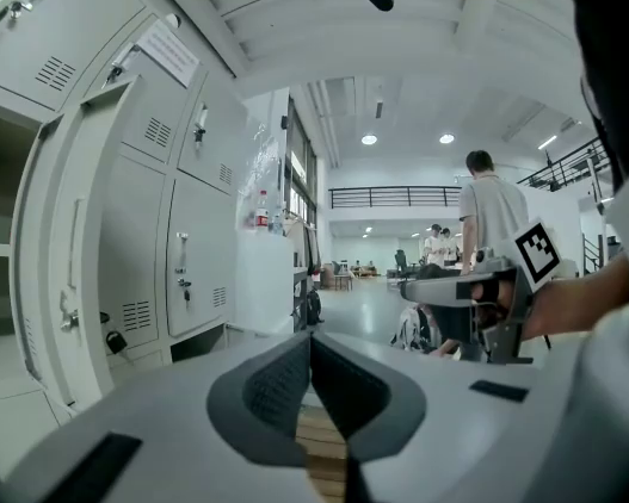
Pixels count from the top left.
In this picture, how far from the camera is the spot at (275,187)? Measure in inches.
42.3 inches
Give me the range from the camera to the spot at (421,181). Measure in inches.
211.5 inches
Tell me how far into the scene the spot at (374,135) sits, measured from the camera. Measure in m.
4.873 metres
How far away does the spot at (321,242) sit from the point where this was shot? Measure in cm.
521.2 centimetres
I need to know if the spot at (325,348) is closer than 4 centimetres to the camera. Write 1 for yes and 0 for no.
0
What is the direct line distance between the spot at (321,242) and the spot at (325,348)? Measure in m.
5.135 metres
